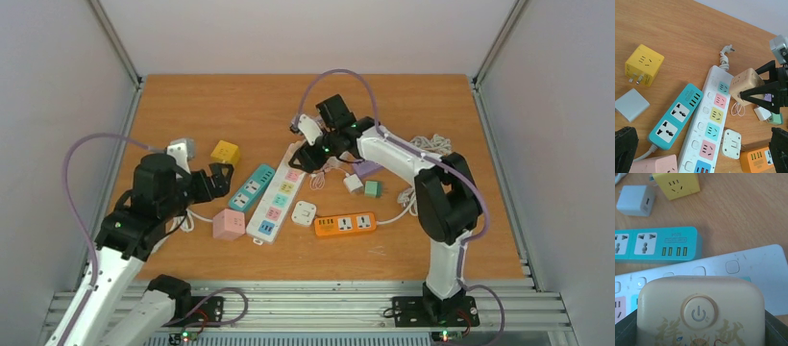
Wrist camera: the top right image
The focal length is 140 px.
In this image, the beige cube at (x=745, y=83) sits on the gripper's right.
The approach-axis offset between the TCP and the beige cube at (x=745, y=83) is 19.0 cm.
